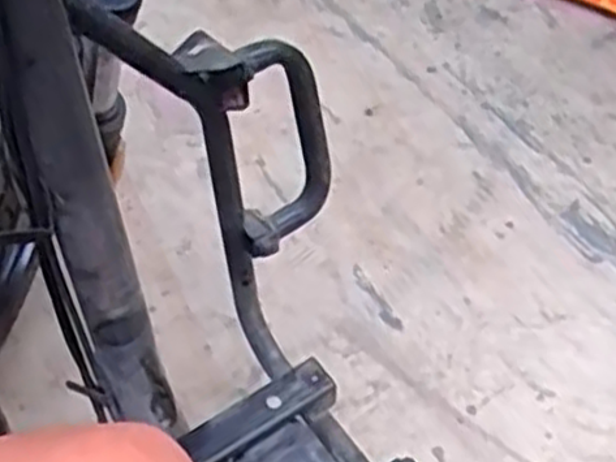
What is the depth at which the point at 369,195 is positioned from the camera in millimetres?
1095

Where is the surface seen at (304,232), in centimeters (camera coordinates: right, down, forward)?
(-0.5, 0.1, 106.7)

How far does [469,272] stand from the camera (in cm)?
103.7

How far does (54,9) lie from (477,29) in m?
0.959

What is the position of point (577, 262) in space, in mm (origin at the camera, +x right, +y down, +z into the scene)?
(313, 35, 1065)

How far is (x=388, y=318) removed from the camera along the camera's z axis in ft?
3.287

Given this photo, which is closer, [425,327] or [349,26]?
[425,327]

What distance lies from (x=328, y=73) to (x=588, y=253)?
0.405 m

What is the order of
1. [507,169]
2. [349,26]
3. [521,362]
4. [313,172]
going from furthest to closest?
[349,26], [507,169], [521,362], [313,172]

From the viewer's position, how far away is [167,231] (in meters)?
1.024

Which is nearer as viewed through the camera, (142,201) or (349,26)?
(142,201)

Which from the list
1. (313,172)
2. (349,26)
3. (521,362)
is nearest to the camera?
(313,172)

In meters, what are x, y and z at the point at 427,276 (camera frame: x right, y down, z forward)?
(0.136, 0.051, 1.032)

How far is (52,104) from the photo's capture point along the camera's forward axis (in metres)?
0.471

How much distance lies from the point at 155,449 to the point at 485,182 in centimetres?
81.5

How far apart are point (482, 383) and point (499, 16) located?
60.8cm

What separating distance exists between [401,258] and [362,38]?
0.376 metres

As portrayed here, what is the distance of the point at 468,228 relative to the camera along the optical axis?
1071 mm

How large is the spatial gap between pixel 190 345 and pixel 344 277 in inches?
7.52

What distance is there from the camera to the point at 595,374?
980 mm

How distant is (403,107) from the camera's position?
118.5 cm

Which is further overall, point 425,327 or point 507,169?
point 507,169

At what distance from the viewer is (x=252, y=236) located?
617 mm
